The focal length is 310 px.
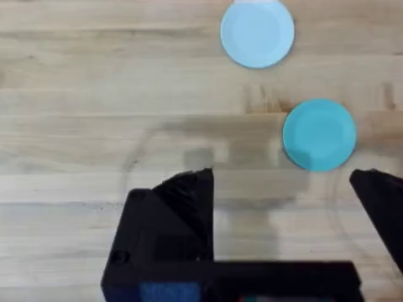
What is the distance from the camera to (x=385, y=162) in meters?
0.48

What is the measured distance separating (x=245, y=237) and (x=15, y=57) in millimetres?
466

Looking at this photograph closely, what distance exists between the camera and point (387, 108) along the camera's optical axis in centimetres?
47.5

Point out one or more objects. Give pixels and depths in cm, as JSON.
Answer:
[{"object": "teal plate", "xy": [318, 135], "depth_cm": 47.6}, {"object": "light blue plate", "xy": [257, 33], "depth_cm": 47.9}]

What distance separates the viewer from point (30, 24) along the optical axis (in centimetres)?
49.7

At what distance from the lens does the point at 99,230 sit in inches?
19.64

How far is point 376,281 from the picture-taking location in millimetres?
483

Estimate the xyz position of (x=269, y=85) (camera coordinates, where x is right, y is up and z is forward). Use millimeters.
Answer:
(109, 105, 483)

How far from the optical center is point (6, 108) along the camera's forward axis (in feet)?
1.64

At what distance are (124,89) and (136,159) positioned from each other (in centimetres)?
11.2

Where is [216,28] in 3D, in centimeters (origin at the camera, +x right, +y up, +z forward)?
(2.5, 19.3, 48.5)

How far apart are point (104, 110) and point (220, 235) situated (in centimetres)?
27.3

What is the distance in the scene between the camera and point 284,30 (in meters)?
0.47

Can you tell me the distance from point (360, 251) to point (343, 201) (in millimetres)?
85

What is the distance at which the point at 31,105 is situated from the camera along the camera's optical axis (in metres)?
0.50
